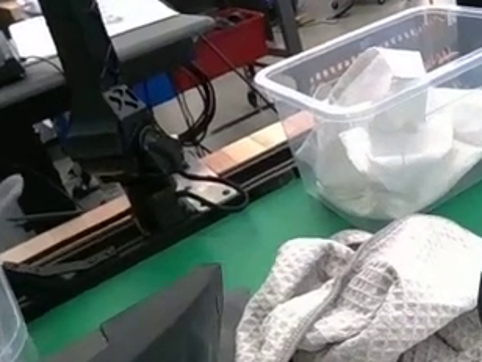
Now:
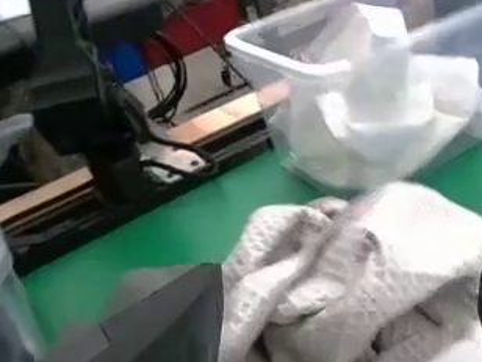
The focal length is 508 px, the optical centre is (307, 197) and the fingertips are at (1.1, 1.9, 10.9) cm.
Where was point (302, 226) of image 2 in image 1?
[328, 258]
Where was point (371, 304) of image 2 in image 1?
[392, 334]
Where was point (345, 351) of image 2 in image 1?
out of view
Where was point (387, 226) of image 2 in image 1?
[407, 259]
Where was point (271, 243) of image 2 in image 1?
[300, 274]
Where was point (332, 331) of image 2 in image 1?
[356, 358]
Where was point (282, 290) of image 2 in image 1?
[310, 320]
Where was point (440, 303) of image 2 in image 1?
[458, 330]
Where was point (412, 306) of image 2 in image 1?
[431, 334]
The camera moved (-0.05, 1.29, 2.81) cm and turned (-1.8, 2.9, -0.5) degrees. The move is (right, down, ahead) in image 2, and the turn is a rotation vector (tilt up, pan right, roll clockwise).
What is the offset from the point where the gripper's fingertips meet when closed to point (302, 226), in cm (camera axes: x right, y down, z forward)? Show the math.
In image 1: (328, 258)
Lens distortion: small
Without the rotation = (328, 258) rotated by (1.8, -2.9, 0.5) degrees = (302, 242)
Disparity in y = 242 - 226 = 16 px
Pixels from centre = 242 - 197 = 45 px
Depth = (focal length · move down - pixels from centre · move ahead) / disparity = (508 · 1.29 - 45 · 2.81) / 16 = (655.32 - 126.45) / 16 = 528.87 / 16 = 33.1 cm
Right of the camera = (x - centre x) · depth / focal length = (302 - 307) · 33.1 / 508 = -0.3 cm
Down from the camera = (y - centre y) · depth / focal length = (226 - 197) · 33.1 / 508 = 1.9 cm
From the fingertips = (right, down, depth) - fingertips = (-0.3, 1.9, 33.1) - (1.1, 1.9, 10.9) = (-1.4, 0.0, 22.2) cm
Would closing now pinch that exact spot? no
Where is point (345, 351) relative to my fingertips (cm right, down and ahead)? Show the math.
In image 1: out of view, so can't triangulate
Depth by eye ≈ 26.9 cm
Right of the camera = (x - centre x) · depth / focal length = (345 - 307) · 26.9 / 508 = 2.0 cm
Down from the camera = (y - centre y) · depth / focal length = (351 - 197) · 26.9 / 508 = 8.2 cm
From the fingertips = (right, down, depth) - fingertips = (2.0, 8.2, 26.9) - (1.1, 1.9, 10.9) = (0.9, 6.3, 16.0) cm
Would closing now pinch that exact spot? no
